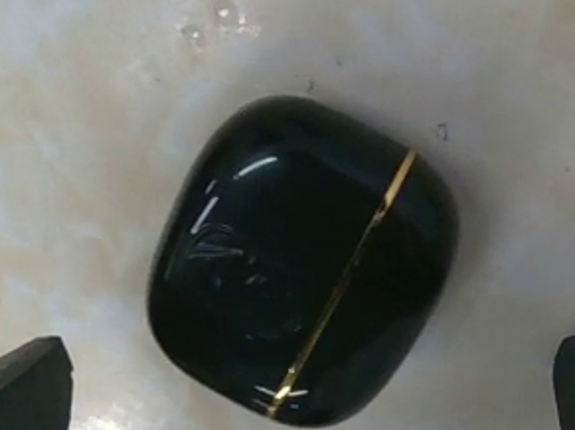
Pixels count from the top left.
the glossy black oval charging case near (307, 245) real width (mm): 44
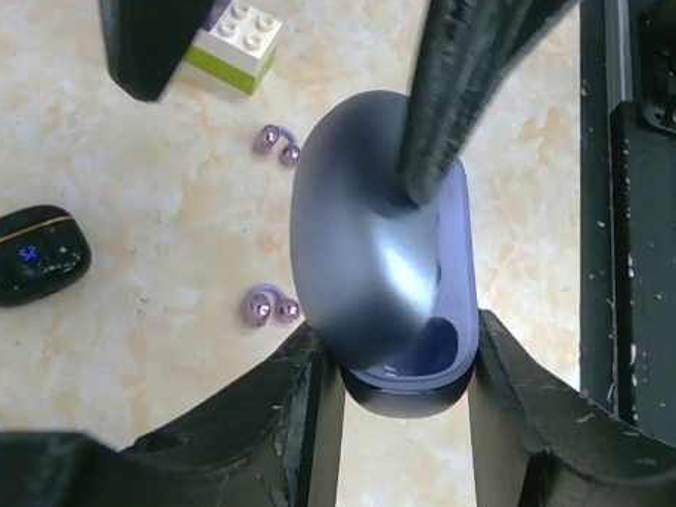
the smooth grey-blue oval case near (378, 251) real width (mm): 35
